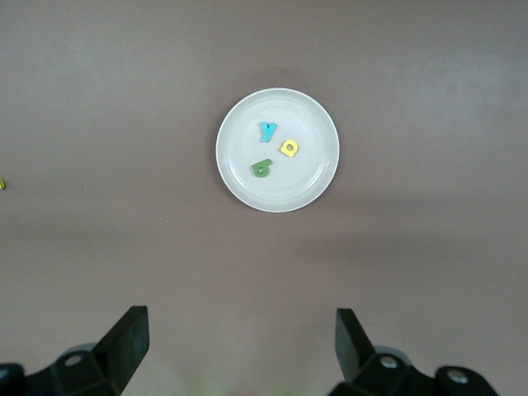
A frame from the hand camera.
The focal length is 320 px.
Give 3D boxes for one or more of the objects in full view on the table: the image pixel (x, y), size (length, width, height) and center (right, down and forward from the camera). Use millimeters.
- white plate: [287, 127], [194, 193, 18], [22, -75, 528] mm

